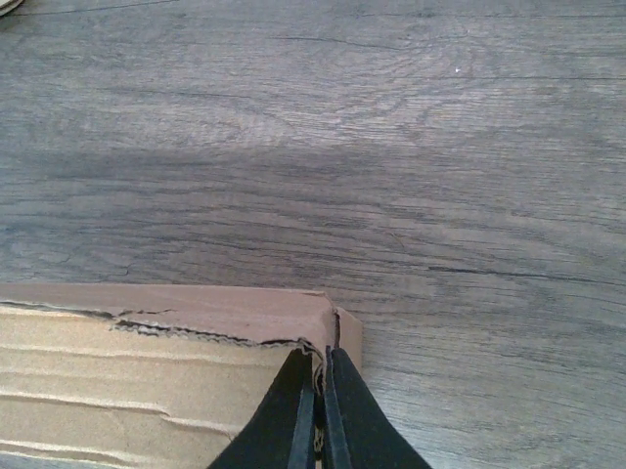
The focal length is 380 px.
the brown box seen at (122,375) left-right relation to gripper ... left
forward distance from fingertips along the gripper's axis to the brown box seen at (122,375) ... 0.03 m
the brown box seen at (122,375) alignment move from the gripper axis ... 0.07 m left, 0.03 m down
